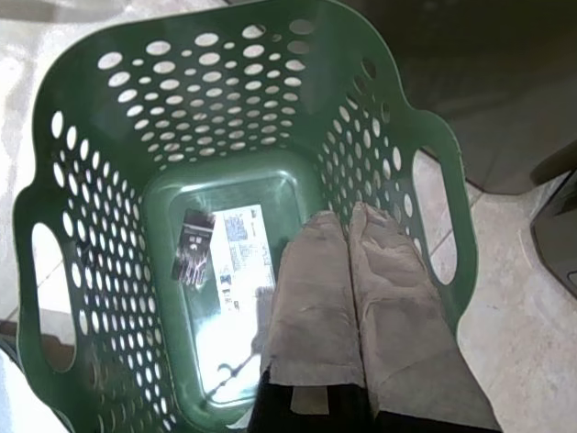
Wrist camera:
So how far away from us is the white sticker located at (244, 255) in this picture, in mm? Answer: 748 mm from the camera.
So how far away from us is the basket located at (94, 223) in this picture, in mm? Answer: 532 mm from the camera.
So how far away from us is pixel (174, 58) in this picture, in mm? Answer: 526 mm from the camera.
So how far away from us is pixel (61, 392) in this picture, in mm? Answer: 381 mm from the camera.
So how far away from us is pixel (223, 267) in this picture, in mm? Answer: 743 mm from the camera.
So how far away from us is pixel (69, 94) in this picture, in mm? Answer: 475 mm from the camera.
